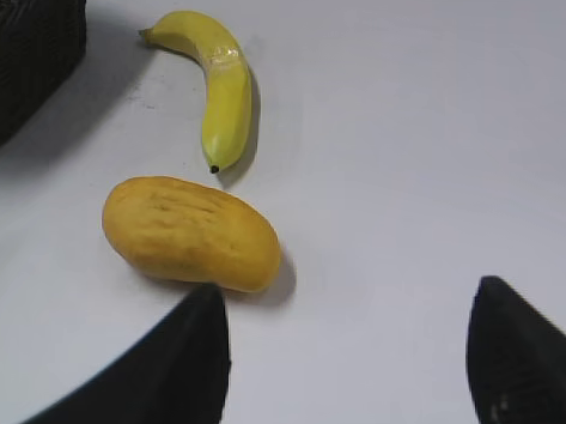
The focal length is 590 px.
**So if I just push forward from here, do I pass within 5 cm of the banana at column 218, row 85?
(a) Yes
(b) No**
b

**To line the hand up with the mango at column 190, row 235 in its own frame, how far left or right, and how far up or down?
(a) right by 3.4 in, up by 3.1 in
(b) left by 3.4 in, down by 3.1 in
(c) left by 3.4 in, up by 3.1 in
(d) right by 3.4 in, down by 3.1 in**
b

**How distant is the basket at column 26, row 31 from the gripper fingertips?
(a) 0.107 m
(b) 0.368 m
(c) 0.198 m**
b

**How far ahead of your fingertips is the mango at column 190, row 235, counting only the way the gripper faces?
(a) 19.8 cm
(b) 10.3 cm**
a

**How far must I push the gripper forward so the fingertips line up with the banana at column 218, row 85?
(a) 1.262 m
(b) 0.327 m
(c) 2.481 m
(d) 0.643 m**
b

